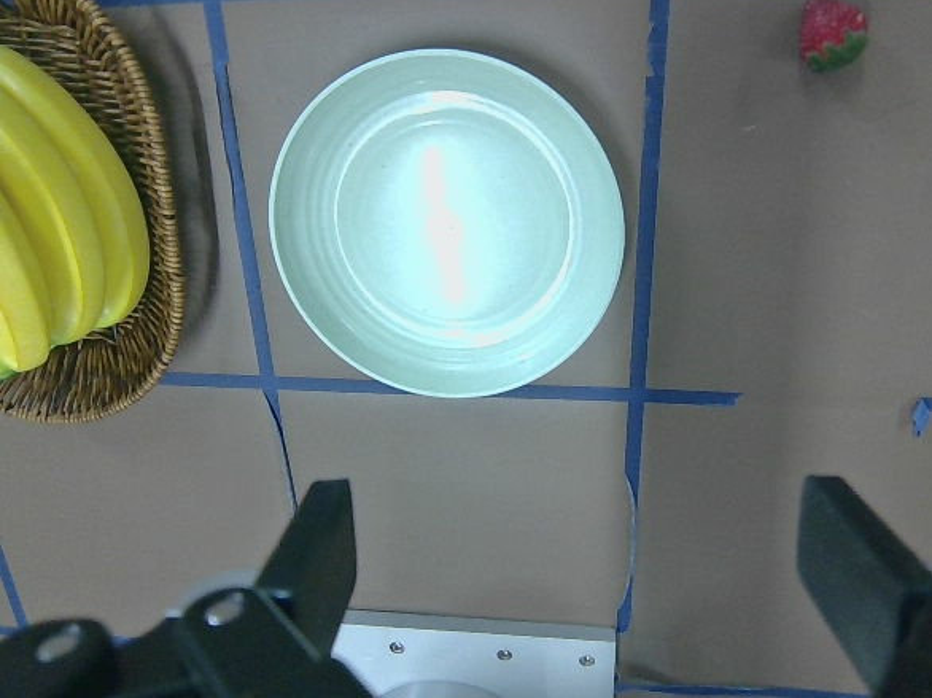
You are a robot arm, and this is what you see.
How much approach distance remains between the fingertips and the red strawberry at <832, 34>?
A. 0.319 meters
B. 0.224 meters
B.
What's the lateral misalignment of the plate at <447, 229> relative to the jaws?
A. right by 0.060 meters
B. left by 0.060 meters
B.
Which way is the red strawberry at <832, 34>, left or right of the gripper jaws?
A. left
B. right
B.
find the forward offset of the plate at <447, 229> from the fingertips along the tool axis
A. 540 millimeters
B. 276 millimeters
B.
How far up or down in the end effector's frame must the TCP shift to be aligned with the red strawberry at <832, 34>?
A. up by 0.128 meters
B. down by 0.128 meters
A.
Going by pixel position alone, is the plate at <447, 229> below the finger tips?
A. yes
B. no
B.
